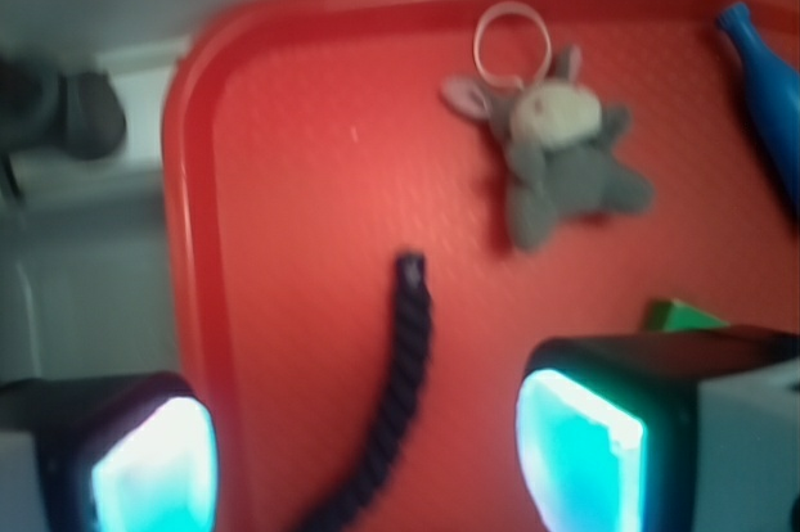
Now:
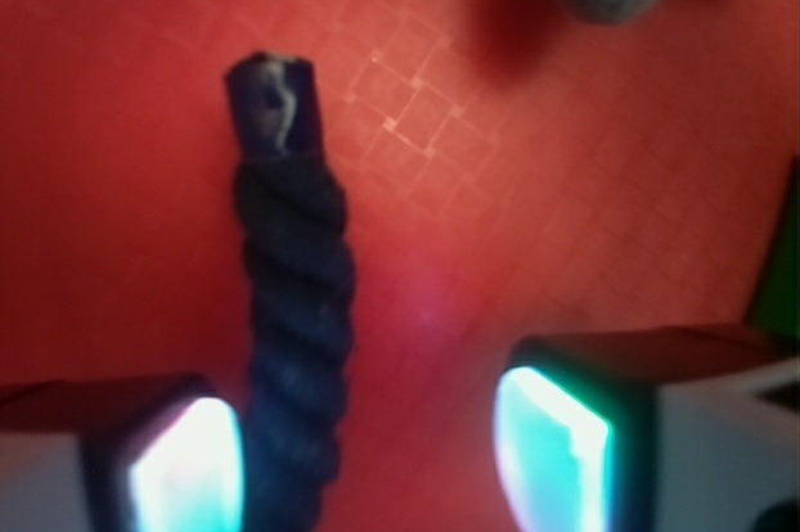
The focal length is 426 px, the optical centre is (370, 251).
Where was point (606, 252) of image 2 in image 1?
[542, 336]
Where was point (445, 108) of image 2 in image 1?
[472, 269]
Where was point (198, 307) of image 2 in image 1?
[364, 340]
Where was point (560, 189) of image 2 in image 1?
[520, 306]
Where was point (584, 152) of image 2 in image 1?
[532, 291]
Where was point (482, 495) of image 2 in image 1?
[481, 451]
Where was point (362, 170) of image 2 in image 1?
[437, 291]
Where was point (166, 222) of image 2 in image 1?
[357, 304]
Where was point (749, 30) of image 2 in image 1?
[619, 239]
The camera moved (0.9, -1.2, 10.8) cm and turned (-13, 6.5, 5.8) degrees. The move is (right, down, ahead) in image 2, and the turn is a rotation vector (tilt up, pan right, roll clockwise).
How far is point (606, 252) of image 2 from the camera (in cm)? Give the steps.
Match in image 1: (542, 336)
Lens distortion: small
With the camera's turn undone = (542, 336) rotated by (13, -6.5, -5.8) degrees = (488, 223)
Disparity in x = 488 - 606 = -118 px
Pixels from centre = 488 - 370 = 118 px
Depth = (focal length × move right - pixels from centre × move ahead) / disparity = (426 × 0.9 - 118 × 10.8) / (-118) = (383.4 - 1274.4) / (-118) = -891 / (-118) = 7.6 cm
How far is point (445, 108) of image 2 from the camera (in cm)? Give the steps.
Match in image 1: (472, 269)
Lens distortion: small
With the camera's turn undone = (472, 269) rotated by (13, -6.5, -5.8) degrees = (420, 164)
Disparity in y = 164 - 108 = 56 px
Pixels from centre = 164 - 251 = -87 px
Depth = (focal length × move down - pixels from centre × move ahead) / disparity = (426 × (-1.2) - (-87) × 10.8) / 56 = (-511.2 - (-939.6)) / 56 = 428.4 / 56 = 7.6 cm
